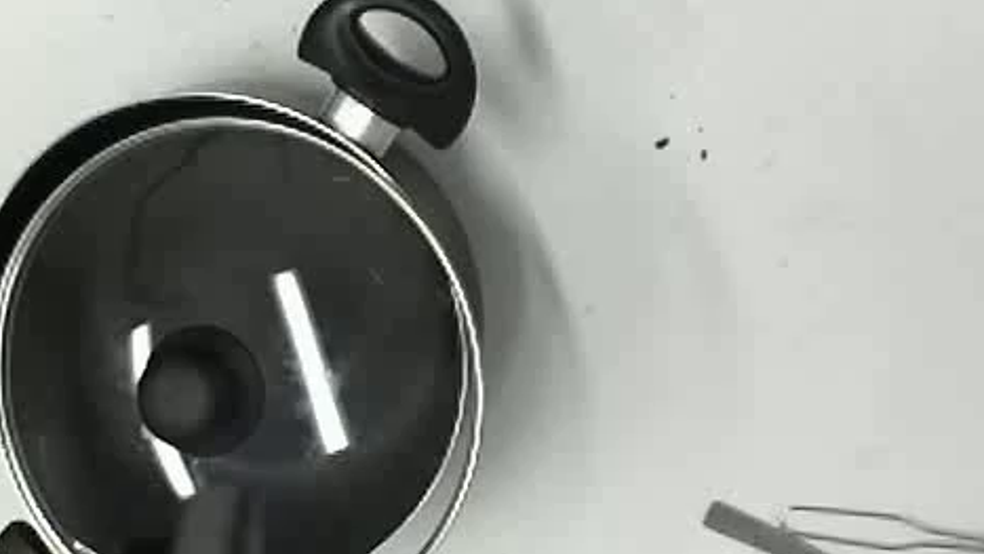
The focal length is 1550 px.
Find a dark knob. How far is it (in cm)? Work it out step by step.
Pixel: (201, 382)
Edge pixels: (149, 364), (258, 419)
Span in the image = sqrt((258 - 149)^2 + (419 - 364)^2) = 122 px
Real span: about 5.3 cm
Depth = focal length * real span / span in the image = 1550 * 5.3 / 122 = 67.3 cm
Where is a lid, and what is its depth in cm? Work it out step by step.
Pixel: (266, 277)
Edge pixels: (3, 302), (461, 384)
Span in the image = sqrt((461 - 3)^2 + (384 - 302)^2) = 465 px
Real span: about 23.7 cm
Depth = focal length * real span / span in the image = 1550 * 23.7 / 465 = 79.0 cm
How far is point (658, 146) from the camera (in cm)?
75.6
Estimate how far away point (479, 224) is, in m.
0.785
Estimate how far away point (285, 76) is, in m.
0.792
